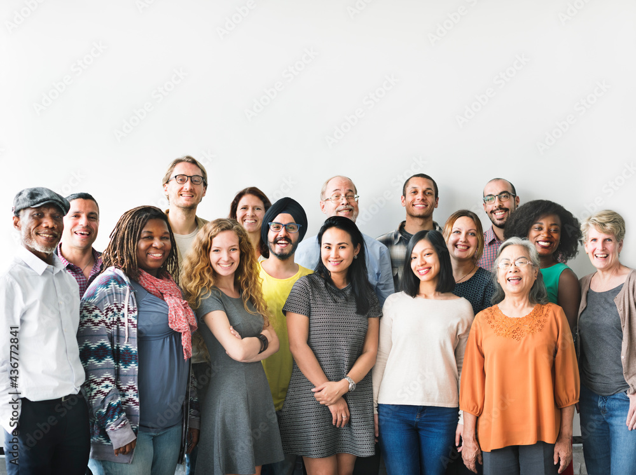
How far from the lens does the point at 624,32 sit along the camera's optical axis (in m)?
4.08

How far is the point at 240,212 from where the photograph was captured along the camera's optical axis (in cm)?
348

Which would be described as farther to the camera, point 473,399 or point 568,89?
point 568,89

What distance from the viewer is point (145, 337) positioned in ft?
6.73

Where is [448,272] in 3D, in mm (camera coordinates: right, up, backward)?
(715, -191, -2549)

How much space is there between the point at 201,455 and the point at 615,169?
403 cm

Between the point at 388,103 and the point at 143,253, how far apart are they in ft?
9.04

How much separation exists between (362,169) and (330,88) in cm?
77

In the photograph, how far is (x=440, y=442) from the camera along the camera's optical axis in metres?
2.38

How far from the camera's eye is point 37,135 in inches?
161

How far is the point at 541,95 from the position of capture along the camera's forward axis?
13.5 ft

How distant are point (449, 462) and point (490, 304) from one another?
883 millimetres

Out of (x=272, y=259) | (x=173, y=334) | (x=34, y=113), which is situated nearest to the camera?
(x=173, y=334)

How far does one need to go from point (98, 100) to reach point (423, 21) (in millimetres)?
2962

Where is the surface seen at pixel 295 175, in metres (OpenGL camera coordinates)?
(-0.20, 0.54, -4.11)

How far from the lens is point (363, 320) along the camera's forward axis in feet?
8.30

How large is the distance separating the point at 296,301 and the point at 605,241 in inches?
70.9

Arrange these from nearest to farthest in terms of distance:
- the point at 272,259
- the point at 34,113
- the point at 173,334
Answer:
the point at 173,334, the point at 272,259, the point at 34,113

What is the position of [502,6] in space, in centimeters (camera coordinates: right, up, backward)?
(164, 205, -414)

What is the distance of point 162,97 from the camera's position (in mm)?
4113

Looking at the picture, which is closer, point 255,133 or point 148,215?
point 148,215

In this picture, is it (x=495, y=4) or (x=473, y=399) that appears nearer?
(x=473, y=399)

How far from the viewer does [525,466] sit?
2.30 metres
